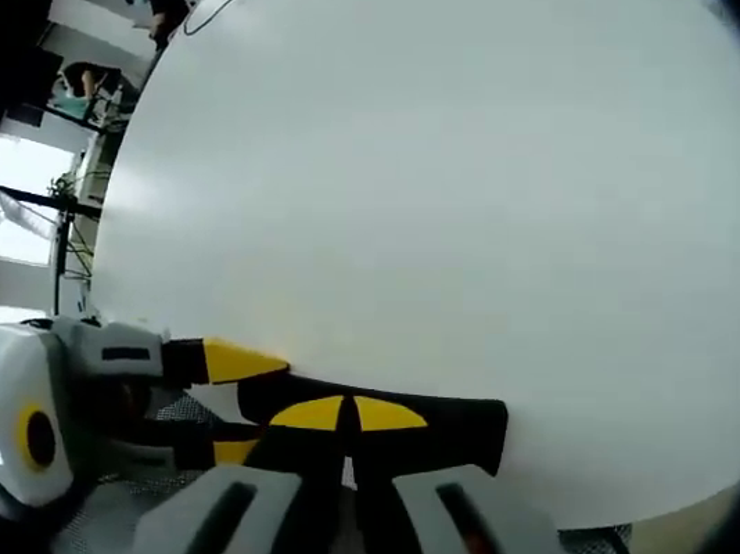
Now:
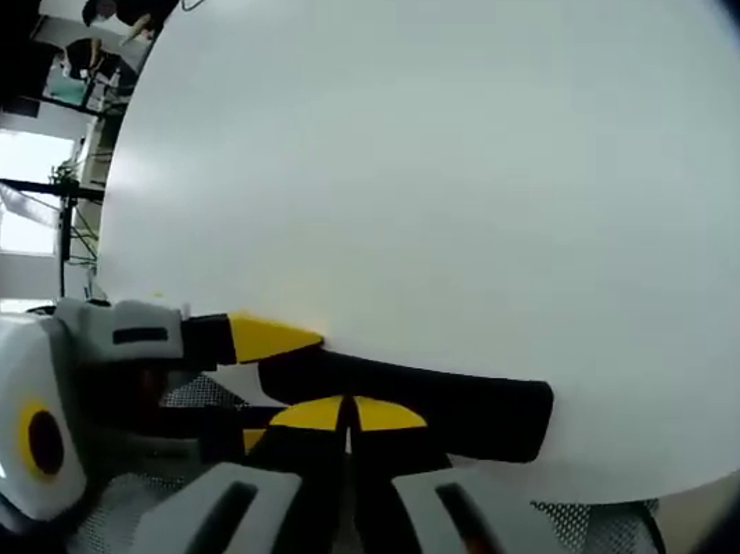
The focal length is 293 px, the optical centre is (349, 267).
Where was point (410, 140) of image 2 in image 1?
[379, 176]
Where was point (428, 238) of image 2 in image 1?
[391, 268]
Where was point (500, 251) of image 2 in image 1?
[457, 280]
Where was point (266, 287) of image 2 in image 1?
[246, 310]
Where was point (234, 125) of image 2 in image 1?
[224, 154]
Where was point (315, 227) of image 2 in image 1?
[290, 256]
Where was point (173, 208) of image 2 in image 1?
[166, 230]
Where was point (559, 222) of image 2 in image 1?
[516, 251]
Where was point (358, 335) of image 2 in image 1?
[326, 357]
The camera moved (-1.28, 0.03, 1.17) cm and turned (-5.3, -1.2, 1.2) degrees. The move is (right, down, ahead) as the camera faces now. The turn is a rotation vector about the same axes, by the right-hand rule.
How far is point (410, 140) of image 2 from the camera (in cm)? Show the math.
Same point in image 1: (379, 176)
Lens distortion: too large to triangulate
Depth by eye: about 13.4 cm
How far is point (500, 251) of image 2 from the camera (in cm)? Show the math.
Same point in image 1: (457, 280)
Lens distortion: too large to triangulate
Depth by eye: about 11.1 cm
